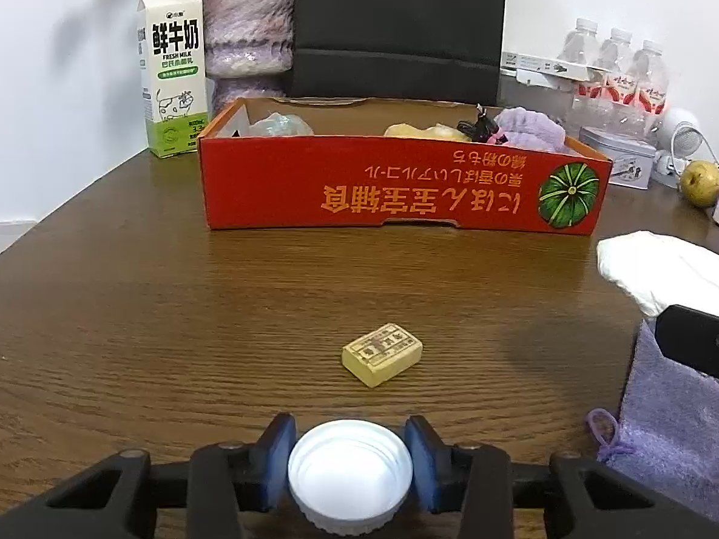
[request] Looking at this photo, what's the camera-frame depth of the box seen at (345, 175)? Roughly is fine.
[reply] 31 centimeters
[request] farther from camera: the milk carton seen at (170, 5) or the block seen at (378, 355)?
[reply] The milk carton
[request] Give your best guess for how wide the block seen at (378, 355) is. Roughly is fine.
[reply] 2 centimeters
